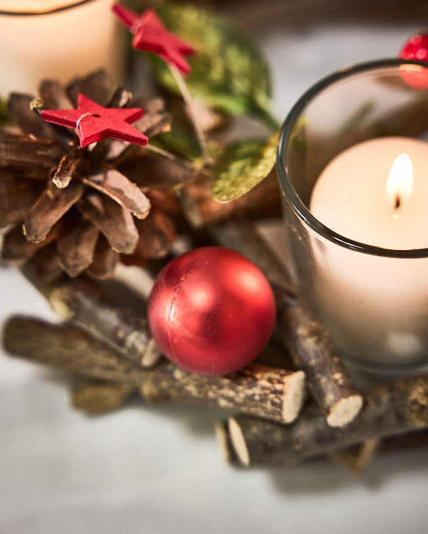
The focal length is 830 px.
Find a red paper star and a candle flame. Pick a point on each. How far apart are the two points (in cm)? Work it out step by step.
Red paper star: pixel (98, 121), depth ≈ 20.1 cm
Candle flame: pixel (400, 181), depth ≈ 21.2 cm
Difference across the image ≈ 7.7 cm
Depth difference = 21.2 - 20.1 = 1.1 cm
Total distance = sqrt(difference across the image^2 + depth difference^2) = sqrt(7.7^2 + 1.1^2) = 7.8 cm
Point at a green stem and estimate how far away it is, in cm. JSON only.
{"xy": [191, 111], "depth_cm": 24.4}
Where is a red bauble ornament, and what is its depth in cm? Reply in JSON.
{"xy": [211, 310], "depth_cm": 20.3}
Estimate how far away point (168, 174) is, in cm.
22.2
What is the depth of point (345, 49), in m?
0.30
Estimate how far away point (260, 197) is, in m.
0.25
